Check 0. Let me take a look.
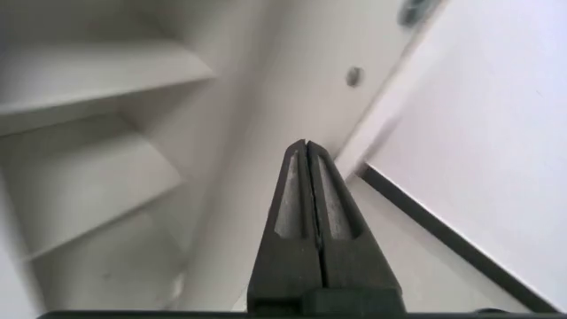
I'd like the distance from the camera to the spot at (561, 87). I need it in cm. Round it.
59
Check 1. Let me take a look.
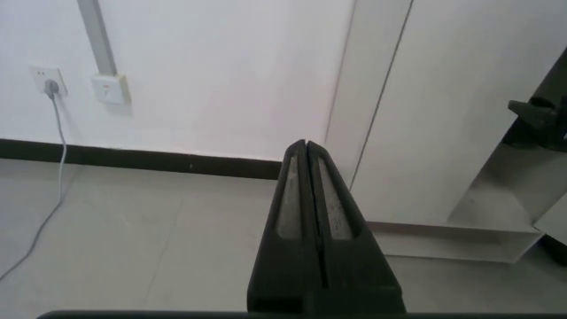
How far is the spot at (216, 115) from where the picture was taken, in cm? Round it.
68
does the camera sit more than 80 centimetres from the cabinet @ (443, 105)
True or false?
false
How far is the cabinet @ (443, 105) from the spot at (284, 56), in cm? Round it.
33
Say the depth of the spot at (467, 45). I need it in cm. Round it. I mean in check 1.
37
